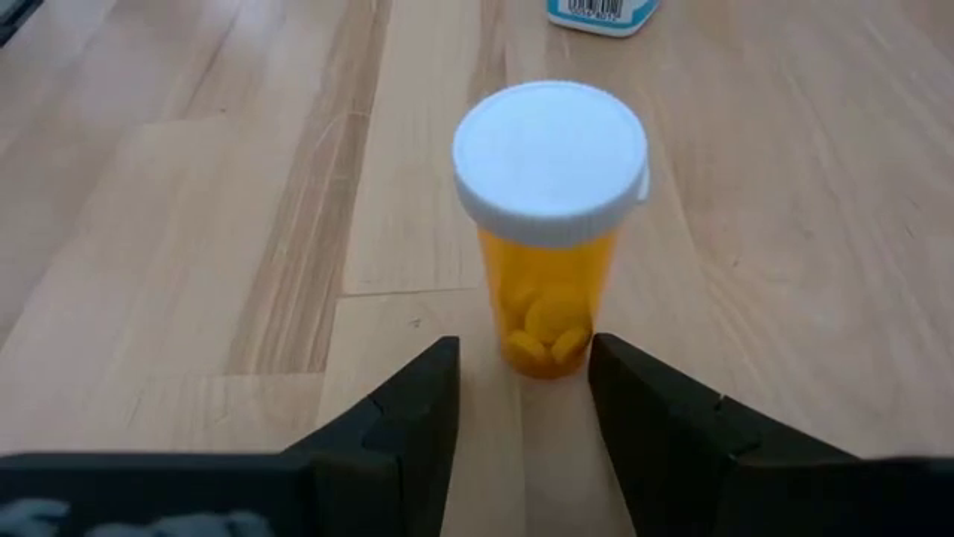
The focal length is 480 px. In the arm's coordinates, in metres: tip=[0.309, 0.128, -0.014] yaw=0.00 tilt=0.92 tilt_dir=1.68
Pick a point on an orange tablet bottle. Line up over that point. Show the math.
Orange tablet bottle: pixel (550, 224)
Going straight down, the gripper lands at: (526, 353)
Gap right in the image ≈ 0.006 m
Gap up in the image ≈ -0.002 m
Image right, in the arm's axes = (cos(yaw), sin(yaw)) = (cos(0.00), sin(0.00)) = (1.000, 0.000)
Image up, in the arm's axes = (-sin(yaw), cos(yaw)) = (0.000, 1.000)
Move = gap right × image right + gap up × image up = 0.006 × (1.000, 0.000) + (-0.002) × (0.000, 1.000) = (0.006, -0.002) m
New position = tip + move = (0.309, 0.128) + (0.006, -0.002) = (0.315, 0.126) m
Distance to move = √(0.006² + (-0.002)²) = 0.006 m
Lined up before moving (within 0.02 m)? 0.006 < 0.02, so yes
